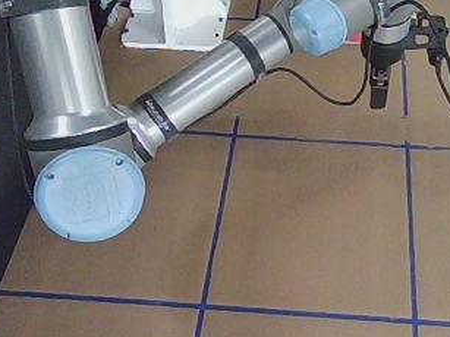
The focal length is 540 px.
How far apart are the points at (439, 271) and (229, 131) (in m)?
0.56
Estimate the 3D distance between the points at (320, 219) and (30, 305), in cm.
58.1
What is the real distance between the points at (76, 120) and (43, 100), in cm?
4.2
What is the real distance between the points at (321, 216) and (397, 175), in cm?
19.9
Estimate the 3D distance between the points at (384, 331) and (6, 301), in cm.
71.6
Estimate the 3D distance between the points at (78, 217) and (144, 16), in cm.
97.8
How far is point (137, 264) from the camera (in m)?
1.07
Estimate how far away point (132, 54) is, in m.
1.40
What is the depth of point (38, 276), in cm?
105.7
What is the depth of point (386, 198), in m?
1.16
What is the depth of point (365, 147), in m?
1.23
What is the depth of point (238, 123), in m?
1.27
